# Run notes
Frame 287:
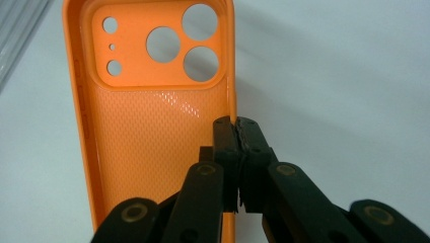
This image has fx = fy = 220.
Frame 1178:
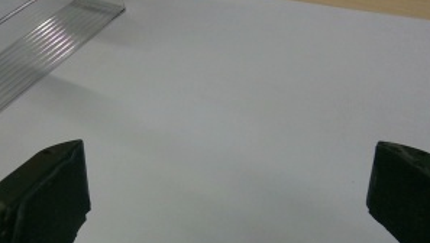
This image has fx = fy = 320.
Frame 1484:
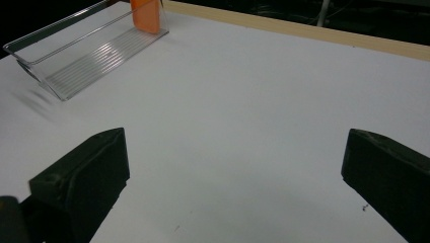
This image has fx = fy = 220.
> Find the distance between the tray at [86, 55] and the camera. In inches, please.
16.9 inches
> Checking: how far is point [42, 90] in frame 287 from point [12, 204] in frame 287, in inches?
3.7 inches
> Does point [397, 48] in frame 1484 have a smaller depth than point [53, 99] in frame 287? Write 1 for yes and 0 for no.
0
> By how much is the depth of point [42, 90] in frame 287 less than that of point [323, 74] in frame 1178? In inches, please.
4.9 inches
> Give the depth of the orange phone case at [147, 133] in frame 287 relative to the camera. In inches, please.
3.7 inches
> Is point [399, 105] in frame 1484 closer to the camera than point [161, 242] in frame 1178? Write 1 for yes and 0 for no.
0
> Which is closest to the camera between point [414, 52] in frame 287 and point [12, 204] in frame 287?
point [414, 52] in frame 287
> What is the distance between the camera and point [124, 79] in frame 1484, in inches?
14.7 inches
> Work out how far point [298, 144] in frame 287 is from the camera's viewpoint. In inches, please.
5.6 inches
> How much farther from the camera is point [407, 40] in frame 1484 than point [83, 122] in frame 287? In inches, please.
52.3 inches
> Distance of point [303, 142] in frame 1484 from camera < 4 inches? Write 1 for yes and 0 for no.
0
